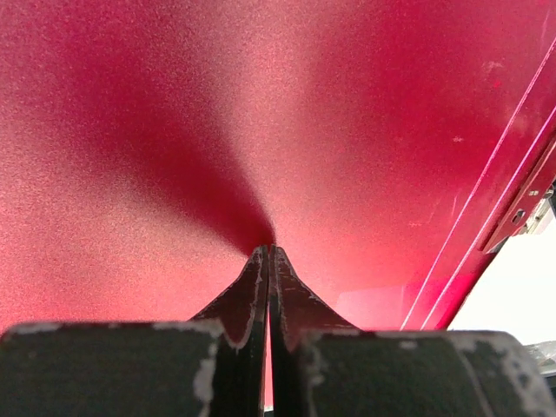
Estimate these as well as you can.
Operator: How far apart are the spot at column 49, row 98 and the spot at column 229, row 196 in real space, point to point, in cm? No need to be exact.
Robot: 6cm.
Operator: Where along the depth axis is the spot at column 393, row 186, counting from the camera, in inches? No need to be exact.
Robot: 6in.
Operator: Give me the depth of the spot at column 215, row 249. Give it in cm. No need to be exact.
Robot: 14cm.
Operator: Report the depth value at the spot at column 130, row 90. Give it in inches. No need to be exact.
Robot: 4in.
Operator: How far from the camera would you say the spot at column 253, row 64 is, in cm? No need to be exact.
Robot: 11cm.
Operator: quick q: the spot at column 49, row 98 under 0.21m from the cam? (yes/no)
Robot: Yes.
